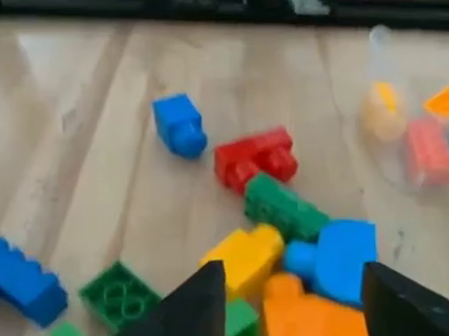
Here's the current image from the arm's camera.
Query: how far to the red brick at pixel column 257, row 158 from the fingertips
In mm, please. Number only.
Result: 221
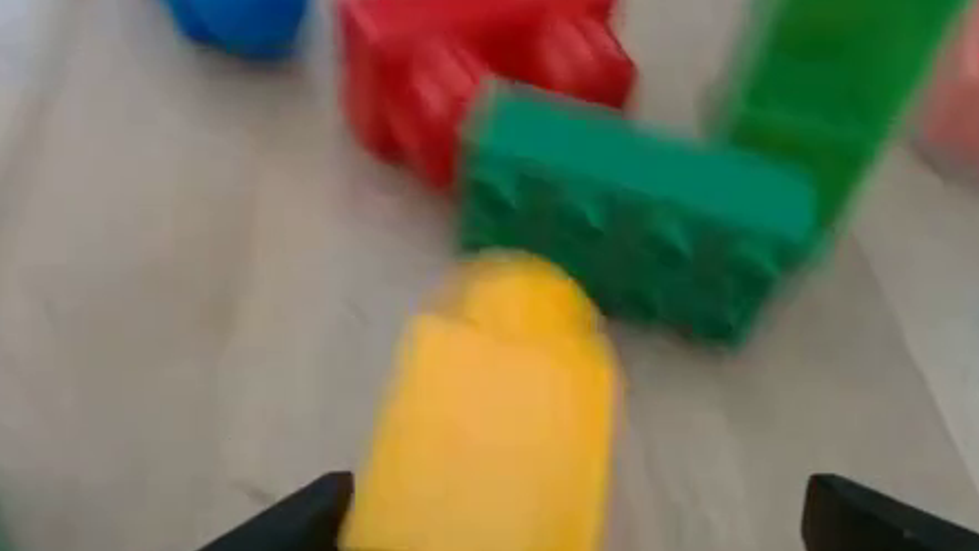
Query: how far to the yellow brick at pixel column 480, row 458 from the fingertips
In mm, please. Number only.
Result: 24
